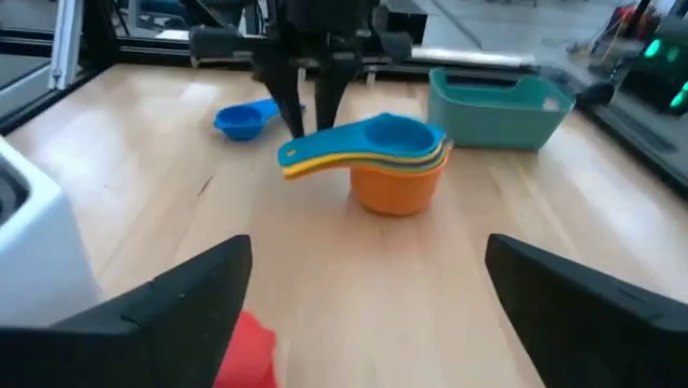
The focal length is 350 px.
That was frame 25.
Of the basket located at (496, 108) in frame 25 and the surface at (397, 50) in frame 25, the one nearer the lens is the surface at (397, 50) in frame 25.
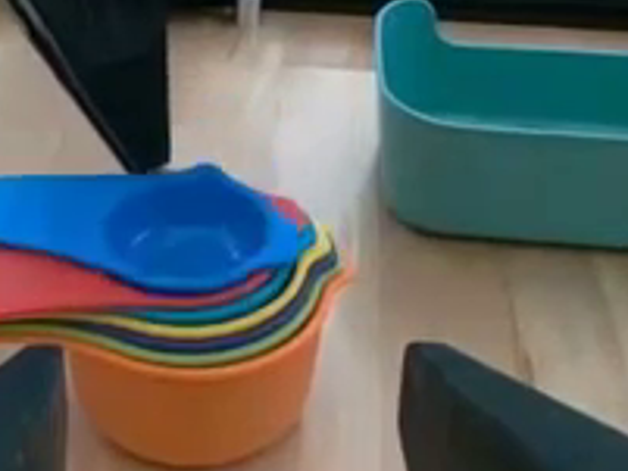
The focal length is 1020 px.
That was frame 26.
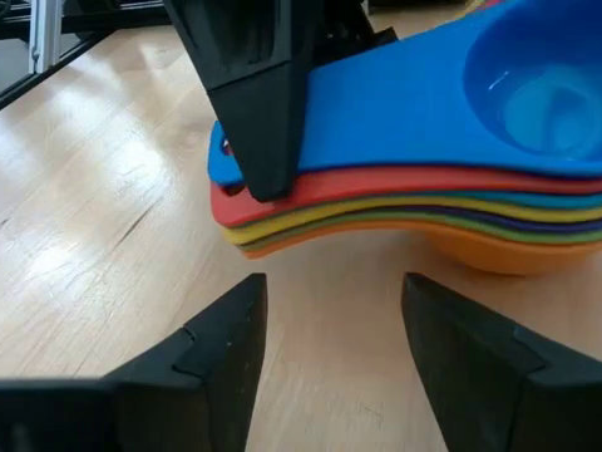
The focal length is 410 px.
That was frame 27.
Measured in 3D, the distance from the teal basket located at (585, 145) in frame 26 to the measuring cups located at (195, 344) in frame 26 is 173 mm.
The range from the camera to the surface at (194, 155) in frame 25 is 363 mm.
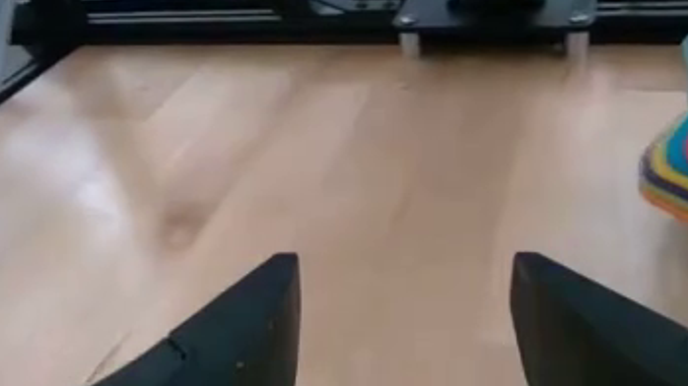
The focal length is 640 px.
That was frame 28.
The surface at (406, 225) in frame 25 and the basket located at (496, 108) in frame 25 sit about 178 mm from each other.
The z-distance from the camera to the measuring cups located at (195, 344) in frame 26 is 280 mm.
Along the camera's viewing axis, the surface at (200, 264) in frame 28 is 295 mm out.
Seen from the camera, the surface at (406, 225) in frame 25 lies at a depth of 303 mm.
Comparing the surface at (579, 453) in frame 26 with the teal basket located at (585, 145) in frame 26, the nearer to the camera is the surface at (579, 453) in frame 26.
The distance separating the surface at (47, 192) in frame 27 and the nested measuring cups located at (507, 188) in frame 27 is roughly 257 mm.
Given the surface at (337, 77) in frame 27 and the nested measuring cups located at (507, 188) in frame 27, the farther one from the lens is the surface at (337, 77) in frame 27.
